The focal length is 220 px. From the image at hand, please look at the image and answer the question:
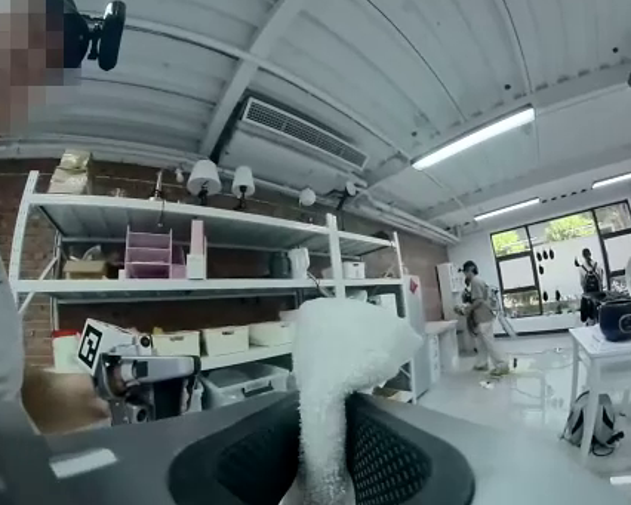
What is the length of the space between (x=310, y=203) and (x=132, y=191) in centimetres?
150.0

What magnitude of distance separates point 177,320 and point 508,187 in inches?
185.77

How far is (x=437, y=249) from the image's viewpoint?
16.383ft

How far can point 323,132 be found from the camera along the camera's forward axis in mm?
1847

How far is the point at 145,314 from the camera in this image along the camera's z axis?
4.569 ft

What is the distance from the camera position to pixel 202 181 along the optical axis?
4.429 feet

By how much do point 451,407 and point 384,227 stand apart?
2.798m

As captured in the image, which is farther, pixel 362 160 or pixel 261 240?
pixel 362 160

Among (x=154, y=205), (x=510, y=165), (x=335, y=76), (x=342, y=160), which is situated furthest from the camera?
(x=510, y=165)

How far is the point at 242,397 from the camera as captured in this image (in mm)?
959

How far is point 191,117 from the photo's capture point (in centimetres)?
171.8

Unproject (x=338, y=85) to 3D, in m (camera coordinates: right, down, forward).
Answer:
(0.166, -1.347, 1.613)

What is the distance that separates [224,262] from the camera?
1.898 m

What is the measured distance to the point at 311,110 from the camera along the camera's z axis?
1.865 meters

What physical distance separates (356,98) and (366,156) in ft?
1.923

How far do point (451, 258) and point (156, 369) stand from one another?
20.980 feet

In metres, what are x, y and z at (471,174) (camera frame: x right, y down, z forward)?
(2.287, -1.235, 2.876)

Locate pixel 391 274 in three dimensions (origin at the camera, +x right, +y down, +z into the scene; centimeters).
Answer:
(90.0, 25.0, 254.3)

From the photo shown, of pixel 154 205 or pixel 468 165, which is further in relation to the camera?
pixel 468 165

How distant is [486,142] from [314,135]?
2.084m

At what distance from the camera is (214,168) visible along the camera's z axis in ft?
4.692

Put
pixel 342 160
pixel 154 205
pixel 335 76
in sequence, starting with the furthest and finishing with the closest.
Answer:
pixel 342 160 > pixel 335 76 > pixel 154 205

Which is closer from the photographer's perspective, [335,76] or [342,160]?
[335,76]
